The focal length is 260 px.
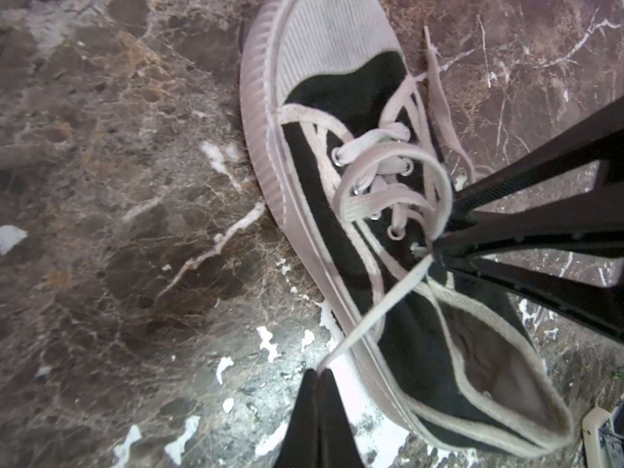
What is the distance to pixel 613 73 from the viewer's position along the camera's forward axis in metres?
0.316

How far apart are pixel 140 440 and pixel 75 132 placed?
0.131 m

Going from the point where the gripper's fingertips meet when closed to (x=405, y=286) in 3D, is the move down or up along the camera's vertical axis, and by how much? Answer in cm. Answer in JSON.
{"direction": "up", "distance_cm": 3.0}

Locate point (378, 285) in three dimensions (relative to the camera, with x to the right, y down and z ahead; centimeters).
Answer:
(3.0, 2.2, 12.0)

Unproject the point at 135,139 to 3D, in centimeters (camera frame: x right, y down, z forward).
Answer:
(-8.0, -4.0, 12.1)

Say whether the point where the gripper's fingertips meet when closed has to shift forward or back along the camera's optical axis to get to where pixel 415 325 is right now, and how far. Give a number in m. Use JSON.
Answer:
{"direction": "forward", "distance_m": 0.027}

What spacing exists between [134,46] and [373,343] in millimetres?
169

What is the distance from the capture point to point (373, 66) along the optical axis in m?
0.127

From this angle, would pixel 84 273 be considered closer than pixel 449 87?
Yes

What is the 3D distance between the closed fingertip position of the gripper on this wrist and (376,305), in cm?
3.9

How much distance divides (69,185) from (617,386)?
569 millimetres

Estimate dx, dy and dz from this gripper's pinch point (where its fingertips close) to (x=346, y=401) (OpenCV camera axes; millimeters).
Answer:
(21, 48, 71)

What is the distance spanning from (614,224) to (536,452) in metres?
0.104

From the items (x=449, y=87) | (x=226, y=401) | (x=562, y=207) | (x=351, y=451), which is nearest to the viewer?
(x=351, y=451)

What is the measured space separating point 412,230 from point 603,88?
1.260 ft

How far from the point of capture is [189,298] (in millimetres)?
130

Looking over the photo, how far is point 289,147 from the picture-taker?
113 mm

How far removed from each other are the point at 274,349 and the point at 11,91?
155 mm

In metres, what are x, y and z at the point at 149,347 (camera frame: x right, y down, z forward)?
(-0.076, 0.049, 0.123)

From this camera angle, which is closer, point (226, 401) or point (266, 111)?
point (266, 111)

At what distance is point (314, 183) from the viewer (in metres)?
0.114

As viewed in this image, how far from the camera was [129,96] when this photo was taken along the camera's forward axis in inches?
4.72

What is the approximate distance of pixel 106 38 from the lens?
0.116 meters

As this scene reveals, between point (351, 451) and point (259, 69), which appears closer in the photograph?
point (351, 451)

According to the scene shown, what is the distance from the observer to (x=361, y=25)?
122 mm

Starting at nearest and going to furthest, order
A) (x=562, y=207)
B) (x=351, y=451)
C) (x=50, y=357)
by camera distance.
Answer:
(x=351, y=451) < (x=562, y=207) < (x=50, y=357)

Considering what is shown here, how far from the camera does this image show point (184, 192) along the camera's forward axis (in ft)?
0.423
